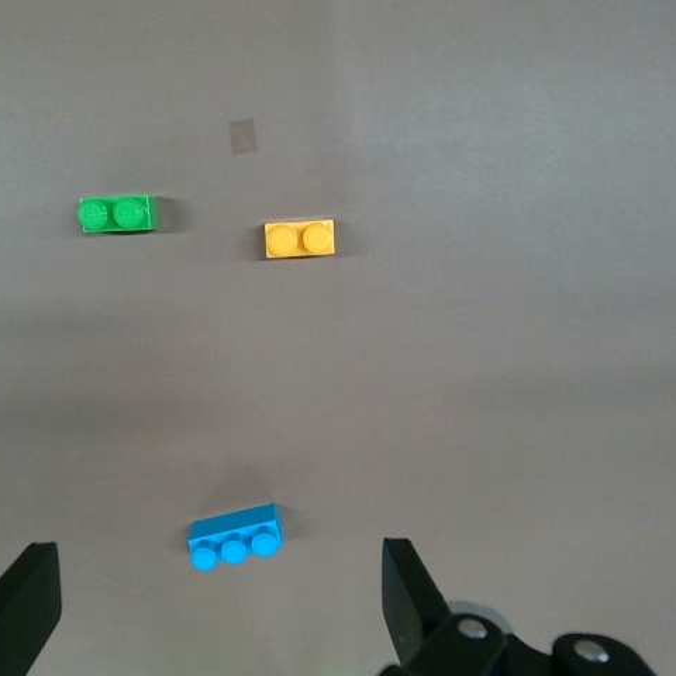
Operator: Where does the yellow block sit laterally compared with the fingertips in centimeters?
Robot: right: 5.2cm
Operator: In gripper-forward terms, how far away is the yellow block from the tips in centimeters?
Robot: 34.2cm
